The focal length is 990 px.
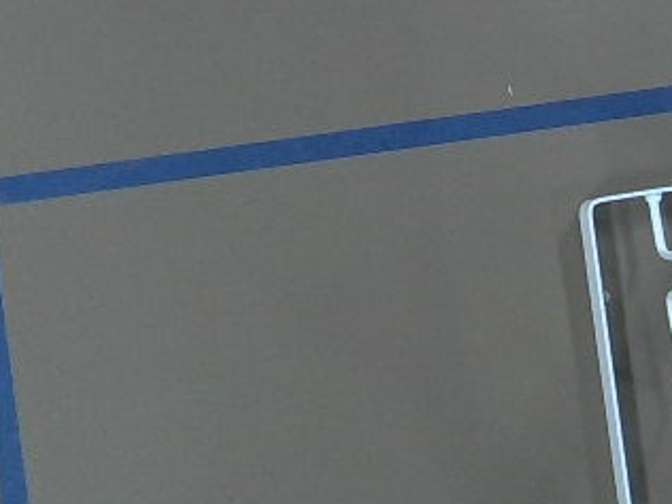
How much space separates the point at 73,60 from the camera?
0.38 metres

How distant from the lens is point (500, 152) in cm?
37.3

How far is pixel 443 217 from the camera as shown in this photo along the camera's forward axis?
0.37 m

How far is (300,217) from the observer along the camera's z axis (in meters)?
0.38

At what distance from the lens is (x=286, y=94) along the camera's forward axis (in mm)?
375

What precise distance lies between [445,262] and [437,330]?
0.03 meters

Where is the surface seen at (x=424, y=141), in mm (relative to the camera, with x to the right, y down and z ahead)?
(34, -42, 373)

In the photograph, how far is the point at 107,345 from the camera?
0.38 metres

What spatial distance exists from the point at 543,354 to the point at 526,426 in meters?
0.03

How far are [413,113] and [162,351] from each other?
130mm

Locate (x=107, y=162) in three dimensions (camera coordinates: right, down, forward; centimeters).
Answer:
(-8.5, -3.4, 37.8)

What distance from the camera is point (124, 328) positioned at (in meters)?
0.38

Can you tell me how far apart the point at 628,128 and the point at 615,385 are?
99 mm

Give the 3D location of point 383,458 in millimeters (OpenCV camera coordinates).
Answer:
(18, 78, 377)

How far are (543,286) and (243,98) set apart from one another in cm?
13.4

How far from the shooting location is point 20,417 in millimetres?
381

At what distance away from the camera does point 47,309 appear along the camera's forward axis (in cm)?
38.0

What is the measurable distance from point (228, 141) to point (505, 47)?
11.1cm
